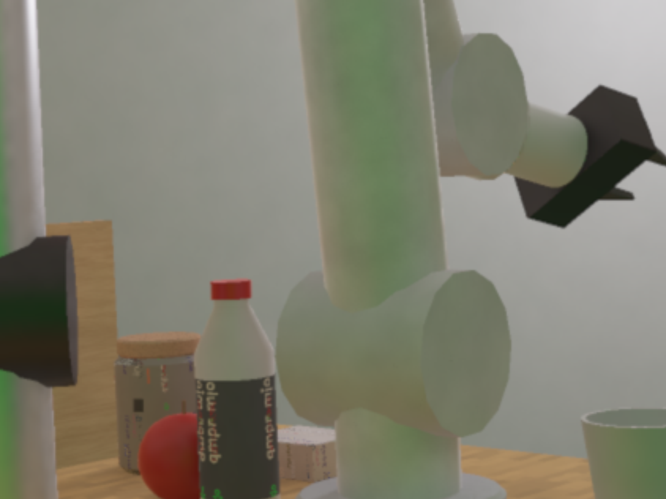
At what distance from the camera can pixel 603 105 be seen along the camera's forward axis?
1245mm

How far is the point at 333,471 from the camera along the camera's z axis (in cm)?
126.2

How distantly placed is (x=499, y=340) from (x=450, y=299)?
6.5 cm

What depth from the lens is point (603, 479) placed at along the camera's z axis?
0.965 m

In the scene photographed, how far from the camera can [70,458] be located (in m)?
1.671

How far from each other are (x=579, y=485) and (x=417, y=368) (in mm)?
294

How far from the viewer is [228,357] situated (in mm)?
1106

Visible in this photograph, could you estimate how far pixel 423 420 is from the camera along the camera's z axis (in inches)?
38.42

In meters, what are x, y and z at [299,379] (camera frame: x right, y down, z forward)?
(-0.022, 0.085, 1.017)

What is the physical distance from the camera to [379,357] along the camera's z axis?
97.2cm

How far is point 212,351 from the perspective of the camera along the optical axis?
1.111 metres

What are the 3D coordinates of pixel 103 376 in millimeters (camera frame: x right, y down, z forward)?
(-252, 139, 1704)

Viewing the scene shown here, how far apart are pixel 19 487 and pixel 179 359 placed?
16.51 inches

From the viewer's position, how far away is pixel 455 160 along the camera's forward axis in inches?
44.69

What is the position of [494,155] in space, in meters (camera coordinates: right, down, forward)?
(0.120, -0.070, 1.157)
